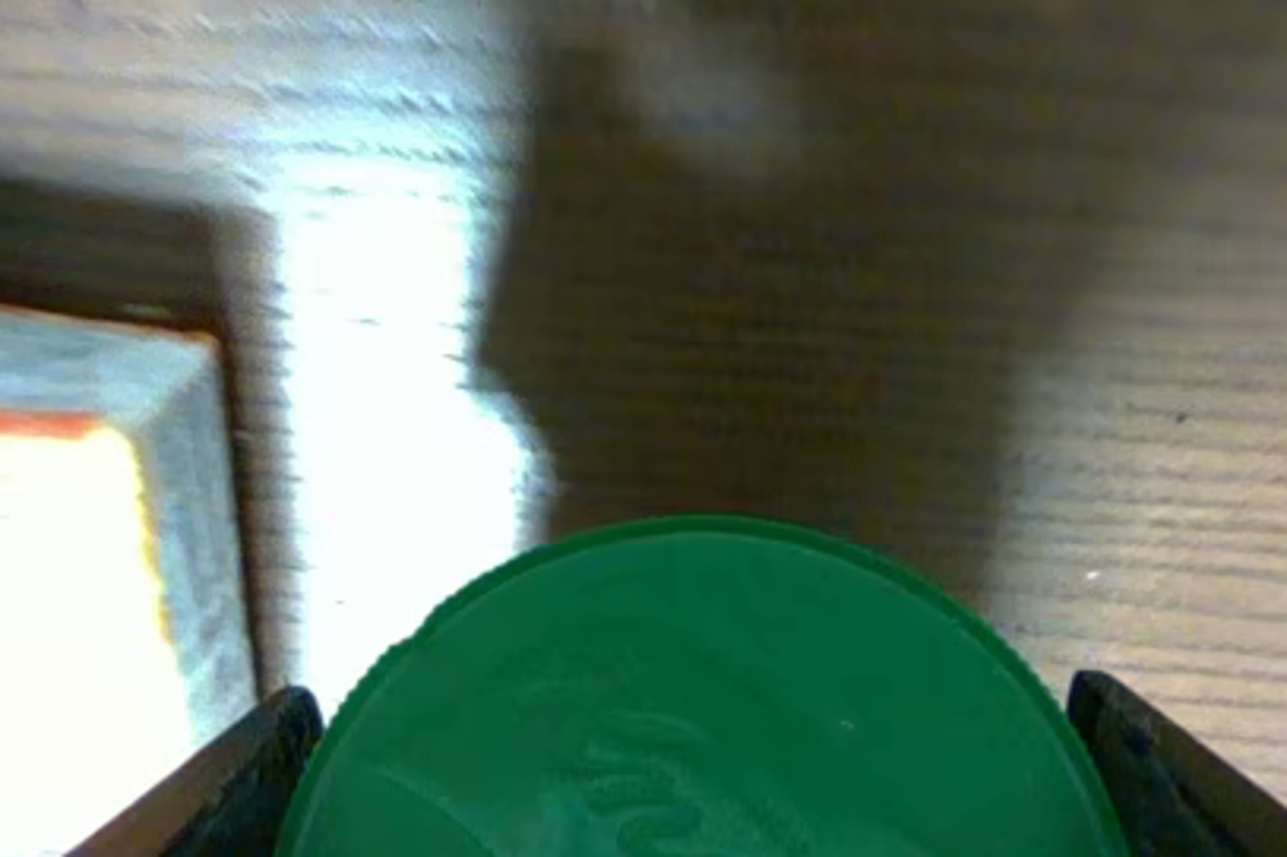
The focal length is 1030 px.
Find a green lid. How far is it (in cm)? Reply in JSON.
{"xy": [700, 757], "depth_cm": 7.9}
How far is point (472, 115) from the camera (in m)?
0.104
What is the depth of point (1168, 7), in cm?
9.6
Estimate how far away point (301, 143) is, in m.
0.106
